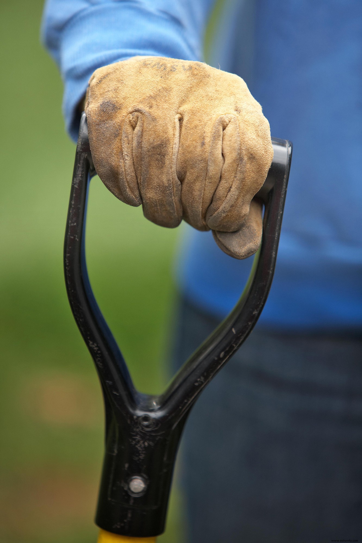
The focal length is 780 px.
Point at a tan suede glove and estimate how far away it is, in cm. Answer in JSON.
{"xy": [181, 146], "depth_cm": 42.8}
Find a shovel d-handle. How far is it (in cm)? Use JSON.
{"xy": [162, 413], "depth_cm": 48.0}
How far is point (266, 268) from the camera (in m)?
0.464
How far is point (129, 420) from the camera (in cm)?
48.3
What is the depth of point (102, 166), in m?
0.438
